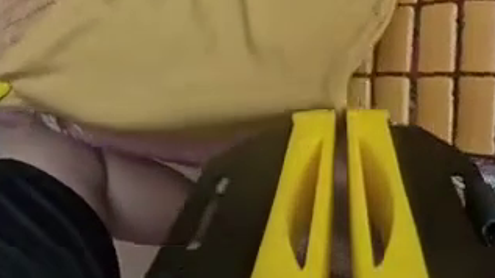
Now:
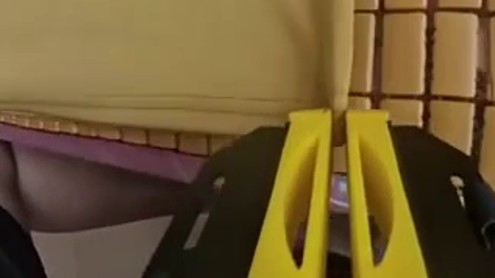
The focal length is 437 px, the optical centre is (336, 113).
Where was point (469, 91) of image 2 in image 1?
[493, 67]
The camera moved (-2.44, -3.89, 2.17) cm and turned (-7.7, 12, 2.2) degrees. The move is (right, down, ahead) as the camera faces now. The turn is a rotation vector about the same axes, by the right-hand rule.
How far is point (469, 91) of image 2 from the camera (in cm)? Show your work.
In image 1: (493, 67)
Lens distortion: too large to triangulate
Depth ≈ 16.8 cm
